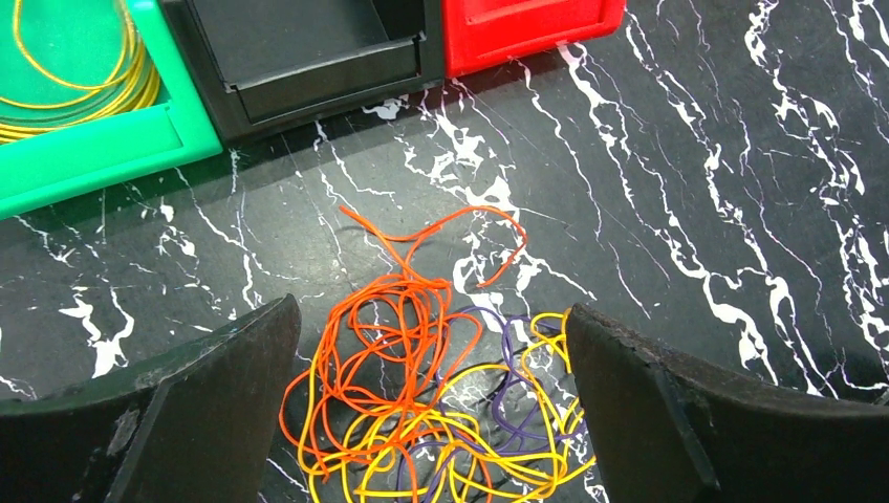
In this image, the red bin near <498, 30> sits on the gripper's right.
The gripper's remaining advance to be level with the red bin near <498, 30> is 17 cm.
